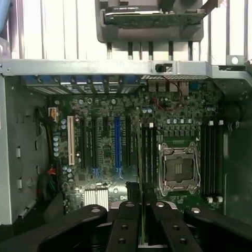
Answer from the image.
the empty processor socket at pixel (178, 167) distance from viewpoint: 39.2 cm.
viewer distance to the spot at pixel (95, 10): 38.4 cm.
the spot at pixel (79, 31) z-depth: 38.7 cm.
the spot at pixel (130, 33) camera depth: 38.5 cm.
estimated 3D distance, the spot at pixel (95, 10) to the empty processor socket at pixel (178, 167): 33.4 cm.
